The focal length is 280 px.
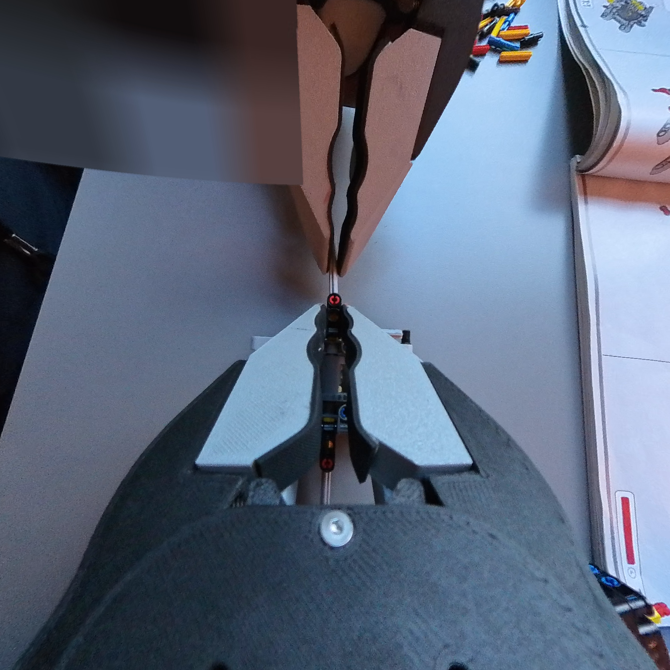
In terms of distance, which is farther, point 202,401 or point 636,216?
point 636,216

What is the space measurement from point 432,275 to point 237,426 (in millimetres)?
151

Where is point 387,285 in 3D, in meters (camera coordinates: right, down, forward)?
(0.033, -0.031, 0.177)

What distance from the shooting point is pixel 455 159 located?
19.6 cm

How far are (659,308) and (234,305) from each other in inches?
10.23

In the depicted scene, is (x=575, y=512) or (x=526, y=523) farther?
(x=575, y=512)

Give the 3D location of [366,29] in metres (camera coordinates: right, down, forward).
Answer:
(0.013, -0.128, 0.118)

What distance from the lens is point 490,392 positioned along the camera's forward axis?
6.50 inches

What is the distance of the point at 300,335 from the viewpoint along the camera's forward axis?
0.109 meters

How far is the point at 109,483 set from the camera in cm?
15.2

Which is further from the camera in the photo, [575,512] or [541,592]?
[575,512]

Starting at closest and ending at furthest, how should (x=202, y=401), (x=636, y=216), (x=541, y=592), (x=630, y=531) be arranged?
(x=541, y=592) < (x=202, y=401) < (x=630, y=531) < (x=636, y=216)

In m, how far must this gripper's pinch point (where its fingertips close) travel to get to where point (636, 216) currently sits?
0.210

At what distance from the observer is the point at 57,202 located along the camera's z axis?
0.258 m

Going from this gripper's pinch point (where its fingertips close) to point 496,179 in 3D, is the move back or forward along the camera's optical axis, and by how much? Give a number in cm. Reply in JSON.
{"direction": "forward", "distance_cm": 4.1}

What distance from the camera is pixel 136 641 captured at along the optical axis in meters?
0.038

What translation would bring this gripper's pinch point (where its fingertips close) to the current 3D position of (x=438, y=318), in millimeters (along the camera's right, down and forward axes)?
(64, 4, 21)

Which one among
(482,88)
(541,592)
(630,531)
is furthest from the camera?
(482,88)

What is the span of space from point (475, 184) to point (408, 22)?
0.110m

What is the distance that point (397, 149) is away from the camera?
0.408 ft

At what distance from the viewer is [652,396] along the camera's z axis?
0.161 m

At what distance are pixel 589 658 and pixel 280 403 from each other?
69 mm

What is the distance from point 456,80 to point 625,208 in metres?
0.160

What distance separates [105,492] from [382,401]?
0.167 metres

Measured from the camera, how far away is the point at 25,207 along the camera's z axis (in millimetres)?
226

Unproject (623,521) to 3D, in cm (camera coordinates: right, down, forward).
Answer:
(15.2, 9.8, 14.8)

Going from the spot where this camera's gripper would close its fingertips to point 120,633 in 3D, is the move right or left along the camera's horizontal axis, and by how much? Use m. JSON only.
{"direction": "left", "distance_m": 0.029}
